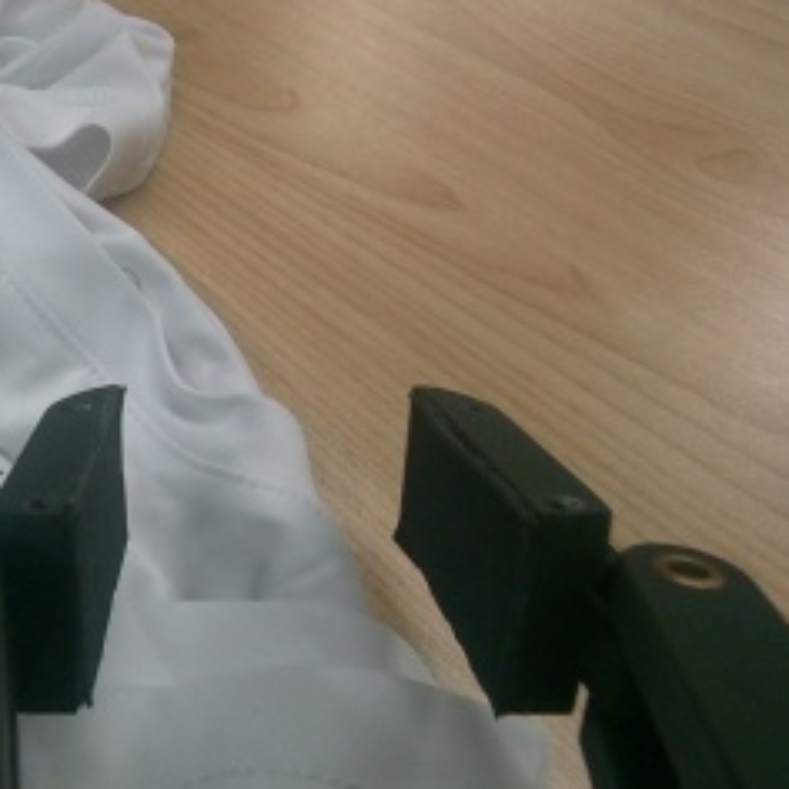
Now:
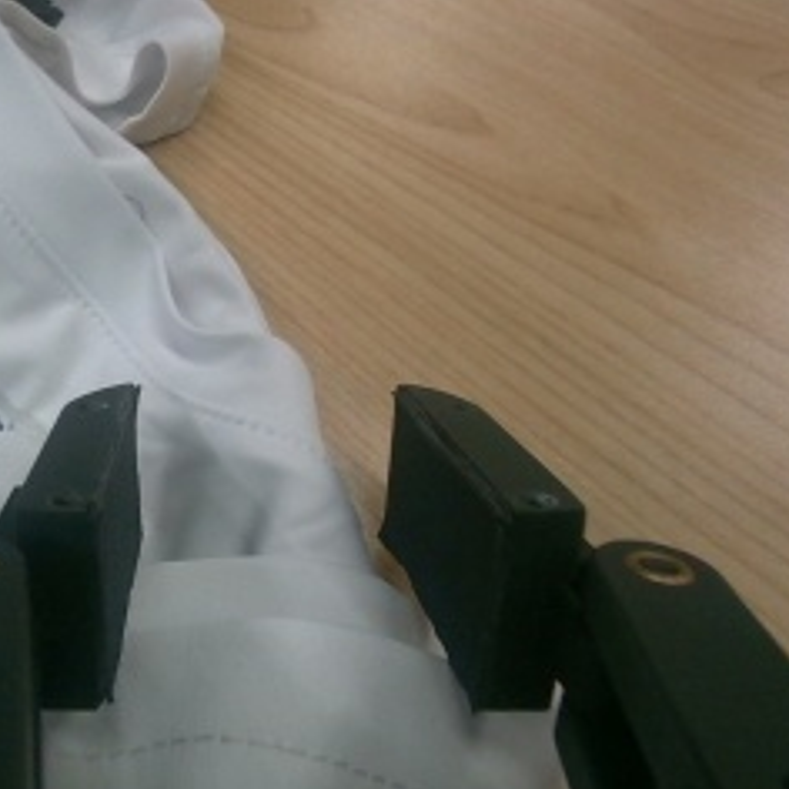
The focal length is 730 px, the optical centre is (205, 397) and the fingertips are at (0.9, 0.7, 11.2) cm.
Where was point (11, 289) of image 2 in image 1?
[25, 358]
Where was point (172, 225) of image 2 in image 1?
[163, 292]
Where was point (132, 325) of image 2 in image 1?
[136, 389]
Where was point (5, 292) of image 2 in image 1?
[19, 361]
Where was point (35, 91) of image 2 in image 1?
[27, 174]
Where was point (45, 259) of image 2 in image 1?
[52, 328]
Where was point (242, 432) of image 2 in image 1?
[242, 490]
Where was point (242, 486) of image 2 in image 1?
[244, 539]
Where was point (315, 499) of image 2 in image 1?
[313, 549]
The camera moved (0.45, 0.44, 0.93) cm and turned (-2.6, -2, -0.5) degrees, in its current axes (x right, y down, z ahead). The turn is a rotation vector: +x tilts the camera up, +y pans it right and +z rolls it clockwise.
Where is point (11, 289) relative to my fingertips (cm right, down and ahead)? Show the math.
Match in image 1: (25, 358)
Lens distortion: small
With the camera's turn undone = (25, 358) rotated by (2.6, 2, 0.5) degrees = (52, 324)
Disparity in x = 52 − 11 = 41 px
Pixels from centre = 52 − 205 = -153 px
Depth = (focal length × move right − pixels from centre × move ahead) ÷ disparity = (730 × 0.45 − (-153) × 0.93) ÷ 41 = (328.5 − (-142.29)) ÷ 41 = 470.79 ÷ 41 = 11.5 cm
Right of the camera = (x − centre x) × depth ÷ focal length = (11 − 205) × 11.5 ÷ 730 = -3.1 cm
Down from the camera = (y − centre y) × depth ÷ focal length = (289 − 397) × 11.5 ÷ 730 = -1.7 cm
Offset = (right, down, depth) − fingertips = (-3.1, -1.7, 11.5) − (0.9, 0.7, 11.2) = (-4.0, -2.4, 0.3) cm
Between the fingers? no
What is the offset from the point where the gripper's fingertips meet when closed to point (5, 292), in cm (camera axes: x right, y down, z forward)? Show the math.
Match in image 1: (19, 361)
Lens distortion: small
With the camera's turn undone = (19, 361) rotated by (2.6, 2, 0.5) degrees = (46, 327)
Disparity in x = 46 − 5 = 41 px
Pixels from centre = 46 − 205 = -159 px
Depth = (focal length × move right − pixels from centre × move ahead) ÷ disparity = (730 × 0.45 − (-159) × 0.93) ÷ 41 = (328.5 − (-147.87)) ÷ 41 = 476.37 ÷ 41 = 11.6 cm
Right of the camera = (x − centre x) × depth ÷ focal length = (5 − 205) × 11.6 ÷ 730 = -3.2 cm
Down from the camera = (y − centre y) × depth ÷ focal length = (292 − 397) × 11.6 ÷ 730 = -1.7 cm
Offset = (right, down, depth) − fingertips = (-3.2, -1.7, 11.6) − (0.9, 0.7, 11.2) = (-4.1, -2.4, 0.4) cm
Between the fingers? no
